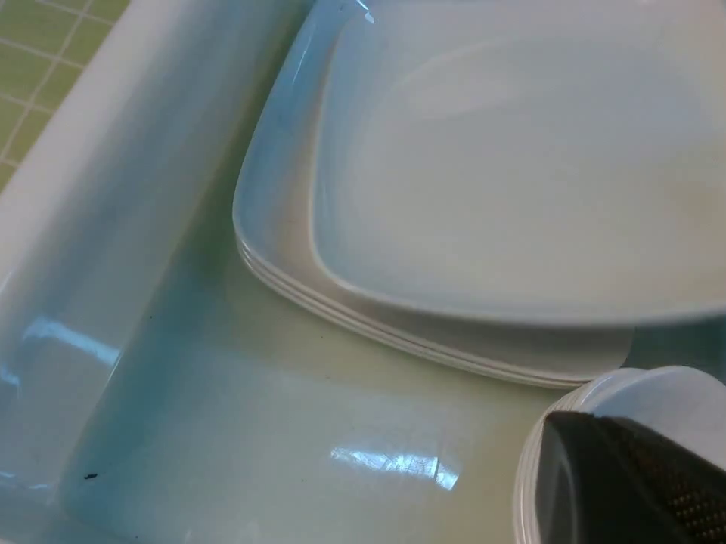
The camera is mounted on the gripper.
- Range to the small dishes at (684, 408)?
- 0.339 metres from the camera.
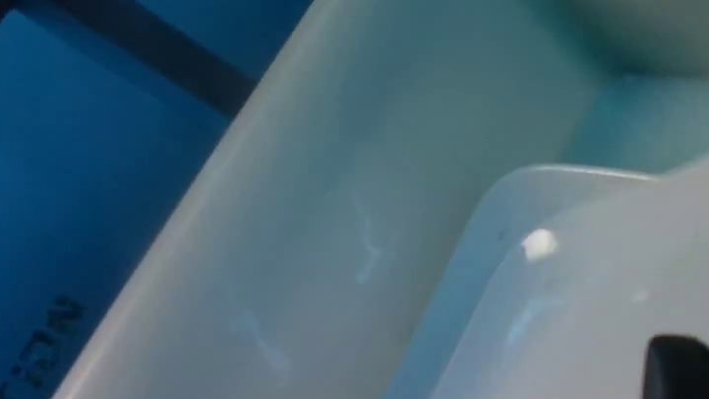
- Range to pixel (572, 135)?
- 0.414 metres from the camera.
